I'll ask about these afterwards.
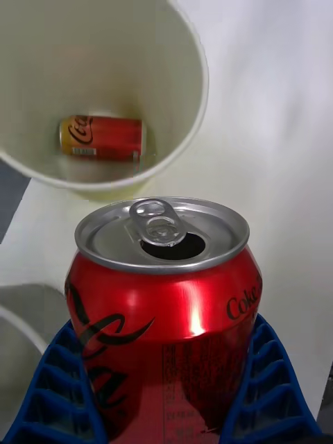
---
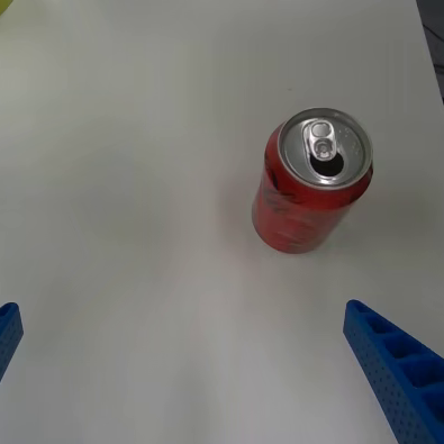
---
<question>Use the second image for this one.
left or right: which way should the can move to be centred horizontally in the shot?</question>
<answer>left</answer>
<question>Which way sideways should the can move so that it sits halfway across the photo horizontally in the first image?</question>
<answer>right</answer>
